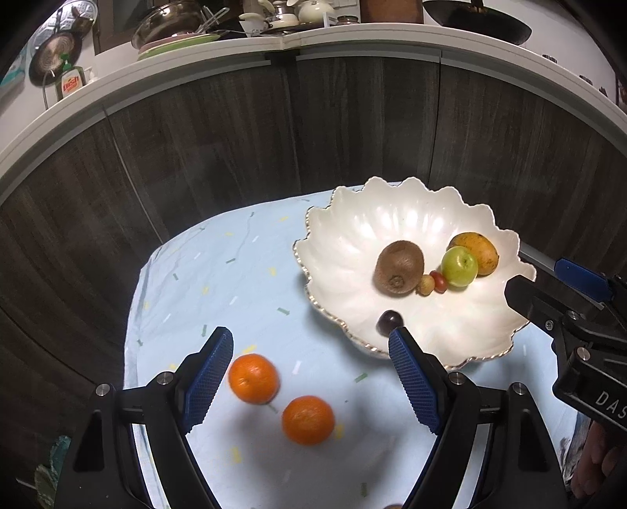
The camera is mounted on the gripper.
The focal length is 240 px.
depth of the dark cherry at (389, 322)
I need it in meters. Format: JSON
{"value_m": 0.219}
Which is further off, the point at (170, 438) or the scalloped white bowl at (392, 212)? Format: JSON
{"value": "scalloped white bowl at (392, 212)"}
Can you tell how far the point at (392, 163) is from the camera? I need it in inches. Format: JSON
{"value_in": 19.4}
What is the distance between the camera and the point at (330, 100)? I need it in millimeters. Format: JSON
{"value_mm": 471}
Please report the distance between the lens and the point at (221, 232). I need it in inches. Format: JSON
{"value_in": 15.2}
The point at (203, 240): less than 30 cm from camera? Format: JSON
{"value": false}
